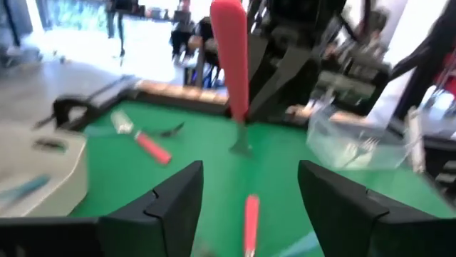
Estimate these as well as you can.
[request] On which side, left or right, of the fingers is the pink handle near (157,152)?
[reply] left
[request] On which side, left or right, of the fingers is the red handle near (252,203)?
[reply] right
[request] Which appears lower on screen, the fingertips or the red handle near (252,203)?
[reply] the red handle near (252,203)
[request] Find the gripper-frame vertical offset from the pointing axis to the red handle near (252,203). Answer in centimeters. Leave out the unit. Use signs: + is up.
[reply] -16.3
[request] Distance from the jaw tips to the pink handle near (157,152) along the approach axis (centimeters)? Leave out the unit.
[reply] 29.2
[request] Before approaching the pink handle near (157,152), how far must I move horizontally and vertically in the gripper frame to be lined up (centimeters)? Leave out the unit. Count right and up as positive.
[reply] [-14.6, -12.8]
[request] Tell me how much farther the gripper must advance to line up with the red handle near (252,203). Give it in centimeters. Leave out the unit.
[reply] 19.0
